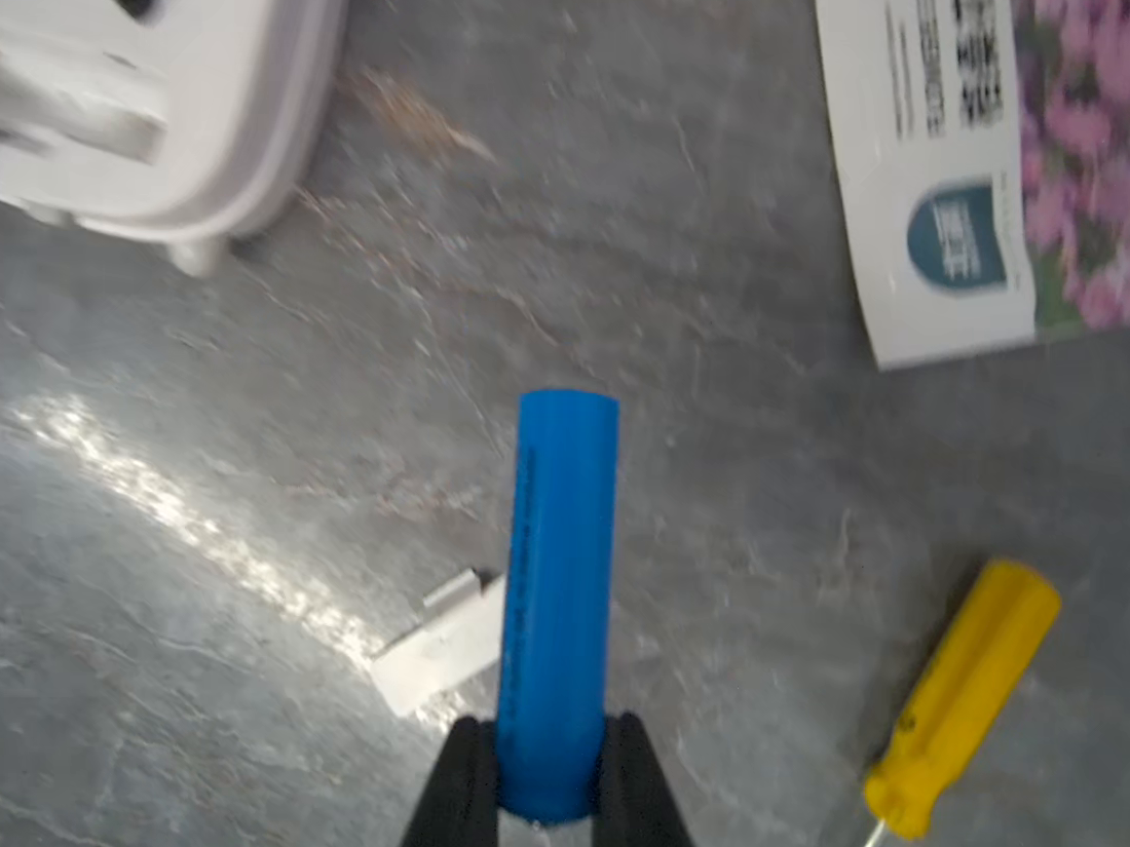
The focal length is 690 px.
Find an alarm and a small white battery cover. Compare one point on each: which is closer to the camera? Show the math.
Alarm: at (80, 2), depth ≈ 13.7 cm
Small white battery cover: at (440, 654), depth ≈ 18.2 cm
Compare the depths: 13.7 < 18.2
Closer to the camera: alarm
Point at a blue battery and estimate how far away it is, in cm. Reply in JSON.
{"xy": [558, 592], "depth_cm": 8.8}
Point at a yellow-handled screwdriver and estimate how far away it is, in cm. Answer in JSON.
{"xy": [964, 695], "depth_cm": 16.7}
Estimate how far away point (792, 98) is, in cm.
17.6
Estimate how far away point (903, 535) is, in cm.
18.1
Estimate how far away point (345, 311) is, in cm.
17.8
